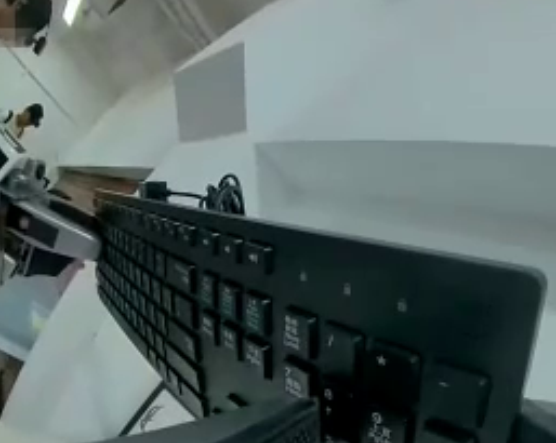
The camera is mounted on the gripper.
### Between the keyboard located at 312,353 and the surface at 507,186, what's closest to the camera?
the keyboard located at 312,353

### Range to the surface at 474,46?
approx. 47.0 cm

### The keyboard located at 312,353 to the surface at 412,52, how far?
approx. 64.4 cm

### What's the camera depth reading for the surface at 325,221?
approx. 70.7 cm

